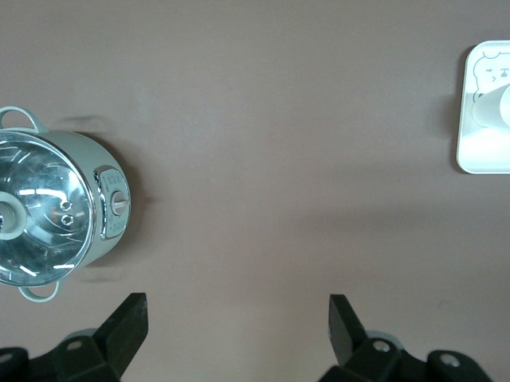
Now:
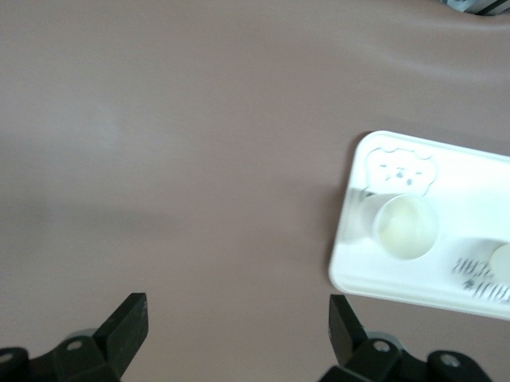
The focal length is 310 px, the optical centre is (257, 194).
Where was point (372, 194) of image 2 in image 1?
[482, 94]
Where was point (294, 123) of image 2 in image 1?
[413, 53]
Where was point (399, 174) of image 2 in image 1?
[503, 74]
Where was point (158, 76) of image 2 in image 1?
[308, 40]
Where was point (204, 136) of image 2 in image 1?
[347, 77]
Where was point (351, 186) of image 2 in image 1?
[465, 91]
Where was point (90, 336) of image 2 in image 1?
on the gripper
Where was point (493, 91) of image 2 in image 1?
out of view
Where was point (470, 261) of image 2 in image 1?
out of view
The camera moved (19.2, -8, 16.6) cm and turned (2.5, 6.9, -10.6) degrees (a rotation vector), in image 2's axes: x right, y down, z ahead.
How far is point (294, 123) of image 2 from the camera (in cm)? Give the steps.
Same point in image 1: (413, 53)
Lens distortion: small
Corrected for the turn = (413, 53) rotated by (-2.5, -6.9, 10.6) degrees = (387, 101)
Shift in x = 387 − 294 = 93 px
Pixels from centre = 387 − 257 = 130 px
Depth = (focal length × move right − pixels from centre × move ahead) / shift = (310 × 19.2 − 130 × 16.6) / 93 = (5952 − 2158) / 93 = 3794 / 93 = 40.8 cm
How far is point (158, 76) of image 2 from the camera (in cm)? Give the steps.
Same point in image 1: (308, 40)
Lens distortion: small
Corrected for the turn = (308, 40) rotated by (-2.5, -6.9, 10.6) degrees = (295, 67)
Shift in x = 295 − 158 = 137 px
Pixels from centre = 295 − 257 = 38 px
Depth = (focal length × move right − pixels from centre × move ahead) / shift = (310 × 19.2 − 38 × 16.6) / 137 = (5952 − 630.8) / 137 = 5321.2 / 137 = 38.8 cm
